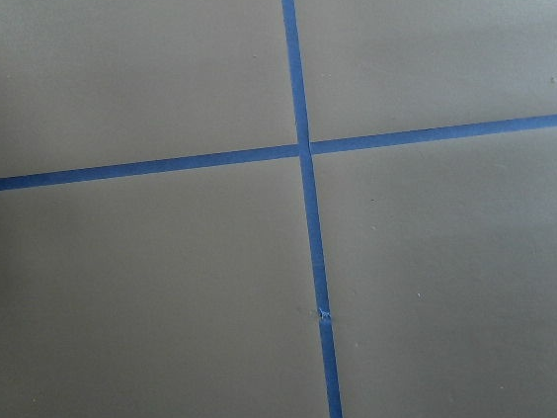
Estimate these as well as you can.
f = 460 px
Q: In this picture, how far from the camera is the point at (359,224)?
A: Approximately 37.1 cm.
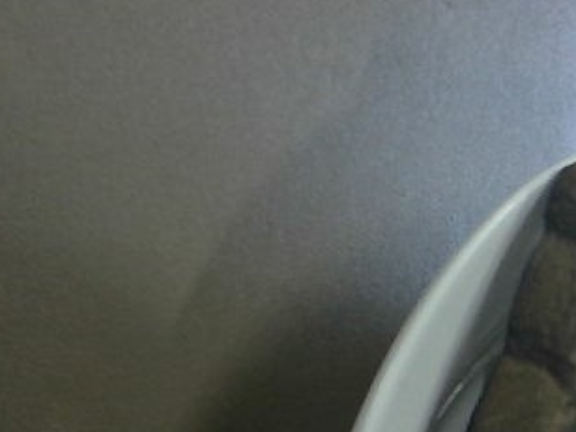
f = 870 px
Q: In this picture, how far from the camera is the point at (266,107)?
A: Approximately 16.7 cm.
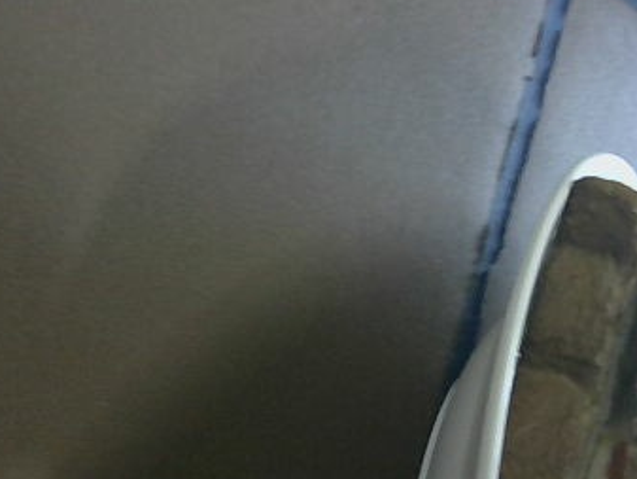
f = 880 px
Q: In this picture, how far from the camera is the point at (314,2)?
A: Approximately 20.1 cm.
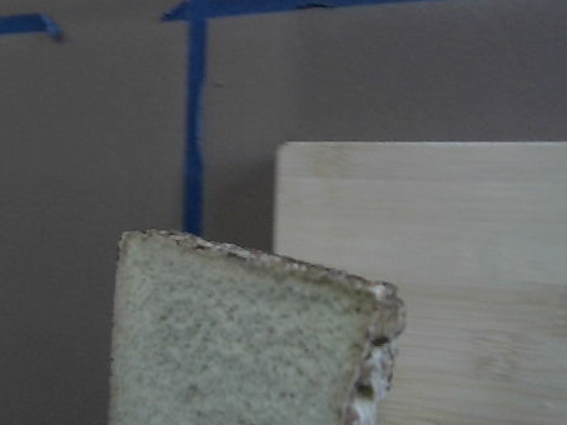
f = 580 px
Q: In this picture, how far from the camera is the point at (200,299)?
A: Approximately 13.0 cm.
